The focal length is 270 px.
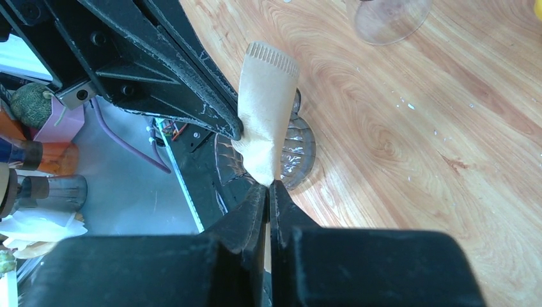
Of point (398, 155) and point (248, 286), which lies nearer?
point (248, 286)

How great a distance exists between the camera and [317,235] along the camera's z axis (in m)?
0.034

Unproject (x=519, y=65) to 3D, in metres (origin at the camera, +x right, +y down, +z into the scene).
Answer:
(0.234, -0.080, 0.253)

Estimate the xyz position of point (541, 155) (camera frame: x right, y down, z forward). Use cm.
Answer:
(23.8, 0.3, 23.7)

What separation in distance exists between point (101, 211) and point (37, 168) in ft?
0.667

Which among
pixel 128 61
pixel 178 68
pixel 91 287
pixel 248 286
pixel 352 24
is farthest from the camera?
pixel 352 24

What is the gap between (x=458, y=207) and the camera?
26.3cm

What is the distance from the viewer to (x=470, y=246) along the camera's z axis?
0.832ft

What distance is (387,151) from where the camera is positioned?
306 millimetres

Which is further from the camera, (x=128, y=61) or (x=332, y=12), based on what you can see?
(x=332, y=12)

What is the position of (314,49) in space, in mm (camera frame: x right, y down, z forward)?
(63, -141, 376)

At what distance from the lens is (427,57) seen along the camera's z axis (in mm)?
297

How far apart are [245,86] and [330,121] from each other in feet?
0.788

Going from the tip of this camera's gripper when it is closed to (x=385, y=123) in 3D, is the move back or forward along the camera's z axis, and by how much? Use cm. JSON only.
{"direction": "forward", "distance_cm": 16.2}

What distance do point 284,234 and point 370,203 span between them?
25.9 cm

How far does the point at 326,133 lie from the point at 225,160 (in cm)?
13.2

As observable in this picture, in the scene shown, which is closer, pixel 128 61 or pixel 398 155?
pixel 128 61

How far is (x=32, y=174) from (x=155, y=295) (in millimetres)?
829

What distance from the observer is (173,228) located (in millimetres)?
472

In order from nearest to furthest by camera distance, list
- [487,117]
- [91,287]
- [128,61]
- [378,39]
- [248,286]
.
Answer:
[91,287] < [248,286] < [128,61] < [487,117] < [378,39]

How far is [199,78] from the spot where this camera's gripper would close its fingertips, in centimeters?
6.3

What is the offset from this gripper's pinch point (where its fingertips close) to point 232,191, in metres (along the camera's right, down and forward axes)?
(-0.046, 0.041, 0.258)

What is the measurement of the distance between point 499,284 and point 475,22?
9.92 inches

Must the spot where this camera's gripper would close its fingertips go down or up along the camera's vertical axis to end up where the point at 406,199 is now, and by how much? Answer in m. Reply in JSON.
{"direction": "down", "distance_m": 0.033}

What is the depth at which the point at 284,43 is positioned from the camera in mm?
405

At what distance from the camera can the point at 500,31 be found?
265 mm

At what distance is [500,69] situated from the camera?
26.1 centimetres
